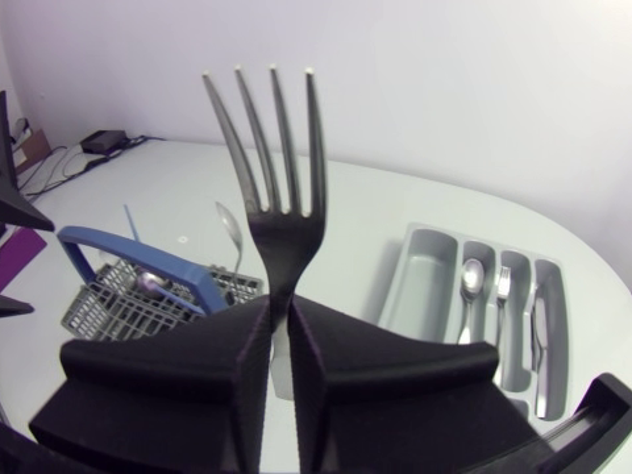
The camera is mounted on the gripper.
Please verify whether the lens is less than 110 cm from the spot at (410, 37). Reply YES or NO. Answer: YES.
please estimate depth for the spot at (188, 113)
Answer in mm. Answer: 829 mm.
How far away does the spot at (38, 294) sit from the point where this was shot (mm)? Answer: 416 mm.
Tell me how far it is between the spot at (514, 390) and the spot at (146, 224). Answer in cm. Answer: 72.0 cm.
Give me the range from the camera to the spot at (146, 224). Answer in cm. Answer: 57.5 cm.
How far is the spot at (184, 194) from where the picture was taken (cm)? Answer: 65.5 cm.
